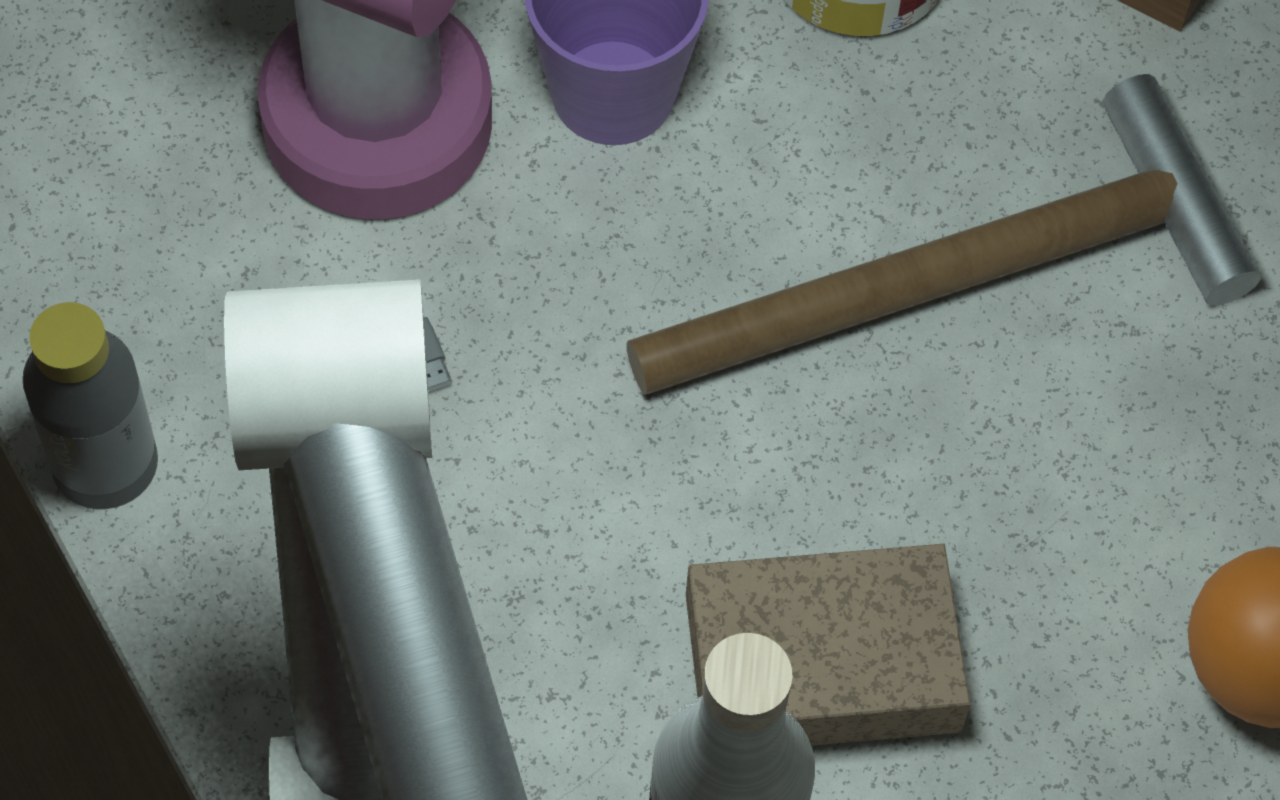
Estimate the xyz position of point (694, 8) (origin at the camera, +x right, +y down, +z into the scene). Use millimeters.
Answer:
(24, -174, 1377)

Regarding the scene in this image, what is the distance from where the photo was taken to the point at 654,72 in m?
1.353

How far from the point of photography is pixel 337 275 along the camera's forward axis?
1387 mm

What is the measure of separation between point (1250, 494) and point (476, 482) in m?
0.337

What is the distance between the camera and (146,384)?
4.461ft

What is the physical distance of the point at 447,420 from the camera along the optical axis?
1356 mm

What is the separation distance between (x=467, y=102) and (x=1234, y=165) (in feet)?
1.159

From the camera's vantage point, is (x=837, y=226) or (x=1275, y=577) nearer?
(x=1275, y=577)

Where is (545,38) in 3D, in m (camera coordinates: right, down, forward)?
(-0.041, -0.157, 1.349)

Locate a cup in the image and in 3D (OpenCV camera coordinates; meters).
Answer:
[615,39], at (-0.011, -0.167, 1.440)

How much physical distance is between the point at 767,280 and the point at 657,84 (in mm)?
102

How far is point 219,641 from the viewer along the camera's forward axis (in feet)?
4.286

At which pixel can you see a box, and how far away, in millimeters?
(845, 636), 1278 millimeters

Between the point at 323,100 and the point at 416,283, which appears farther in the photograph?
the point at 323,100

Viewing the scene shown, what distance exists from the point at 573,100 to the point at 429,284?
10.4 cm

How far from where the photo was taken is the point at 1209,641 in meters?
1.264

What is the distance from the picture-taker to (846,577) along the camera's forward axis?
4.233 ft

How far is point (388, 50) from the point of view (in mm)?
1316
